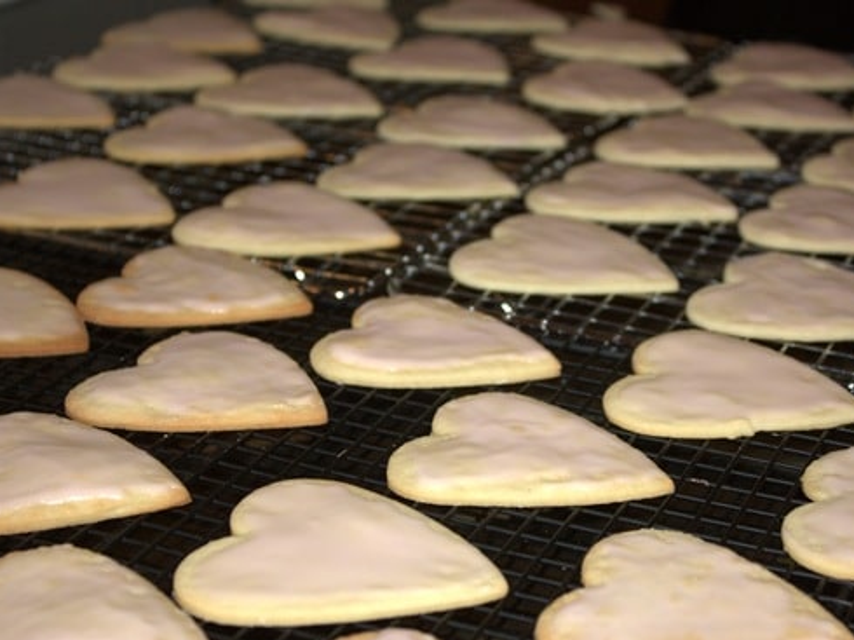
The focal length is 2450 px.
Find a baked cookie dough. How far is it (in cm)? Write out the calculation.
Position in the image: (685, 612)
Endpoints: (549, 605), (853, 633)
Size in pixels = √((853 − 549)² + (633 − 605)²) = 305 px
Physical size ≈ 6.7 cm
Distance from the camera = focal length × physical size / size in pixels = 2450 × 6.7 / 305 = 53.8 cm
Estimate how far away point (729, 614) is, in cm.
53.9
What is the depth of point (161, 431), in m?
0.61
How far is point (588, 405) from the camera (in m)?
0.64
